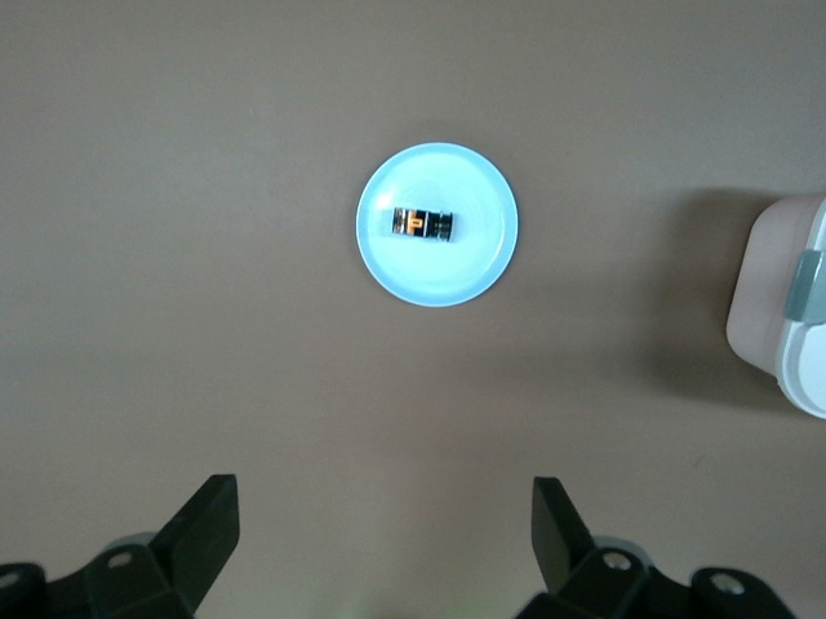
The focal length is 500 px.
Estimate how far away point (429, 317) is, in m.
0.611
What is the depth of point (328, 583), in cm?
68.0
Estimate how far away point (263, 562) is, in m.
0.678
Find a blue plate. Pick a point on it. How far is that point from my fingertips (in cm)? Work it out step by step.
Where the fingertips would meet: pixel (385, 503), depth ≈ 16.4 cm
Blue plate: pixel (431, 177), depth ≈ 57.6 cm
Forward = object depth - fingertip depth = 57.6 - 16.4 = 41.2 cm
Right of the fingertips ≈ 2.7 cm
Down from the fingertips ≈ -22.1 cm
Distance = sqrt(forward^2 + right^2 + down^2) = sqrt(41.2^2 + 2.7^2 + (-22.1)^2) = 46.8 cm
